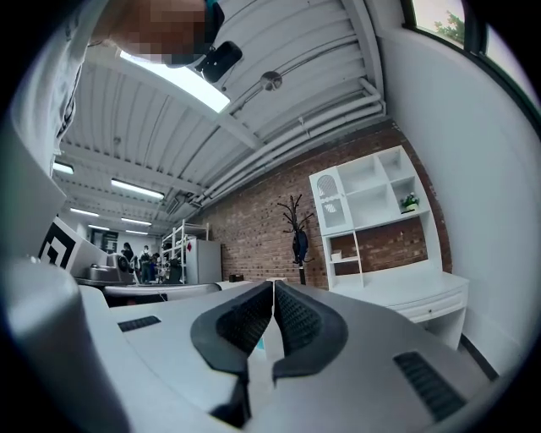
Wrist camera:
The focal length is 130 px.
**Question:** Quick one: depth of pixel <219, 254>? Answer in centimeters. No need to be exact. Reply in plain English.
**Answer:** The depth of pixel <219, 254> is 244 centimeters.

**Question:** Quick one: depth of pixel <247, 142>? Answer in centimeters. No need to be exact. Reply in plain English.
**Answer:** The depth of pixel <247, 142> is 174 centimeters.

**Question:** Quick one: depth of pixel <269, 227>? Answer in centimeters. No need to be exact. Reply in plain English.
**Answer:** The depth of pixel <269, 227> is 196 centimeters.

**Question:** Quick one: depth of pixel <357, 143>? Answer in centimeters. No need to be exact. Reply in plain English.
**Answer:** The depth of pixel <357, 143> is 137 centimeters.

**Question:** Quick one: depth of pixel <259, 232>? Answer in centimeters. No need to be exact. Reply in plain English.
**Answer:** The depth of pixel <259, 232> is 206 centimeters.

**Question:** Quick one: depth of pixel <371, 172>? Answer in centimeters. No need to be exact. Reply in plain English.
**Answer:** The depth of pixel <371, 172> is 116 centimeters.

